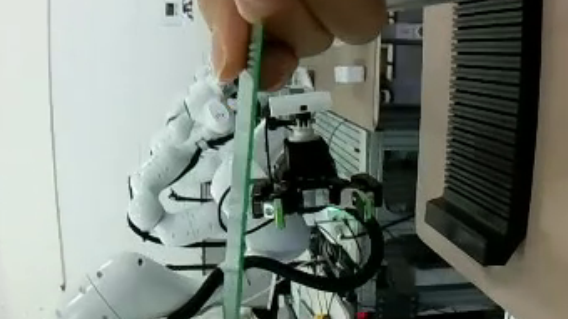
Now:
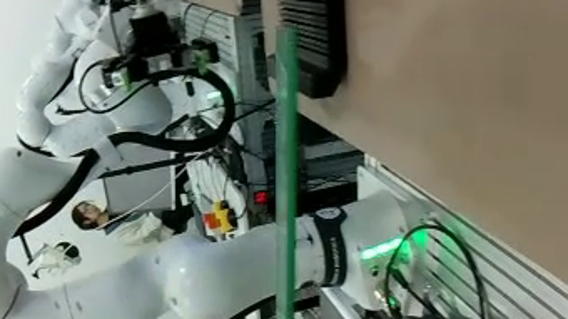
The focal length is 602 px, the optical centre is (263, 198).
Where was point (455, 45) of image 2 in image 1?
out of view
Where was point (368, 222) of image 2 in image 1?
out of view
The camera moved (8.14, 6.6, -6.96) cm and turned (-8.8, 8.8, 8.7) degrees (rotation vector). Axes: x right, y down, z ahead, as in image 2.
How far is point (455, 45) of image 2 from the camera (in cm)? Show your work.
Same point in image 1: out of view, so can't triangulate
Depth by eye ~ 49.0 cm
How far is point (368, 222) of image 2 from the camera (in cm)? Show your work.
Same point in image 1: out of view, so can't triangulate
Depth by eye ~ 93.4 cm
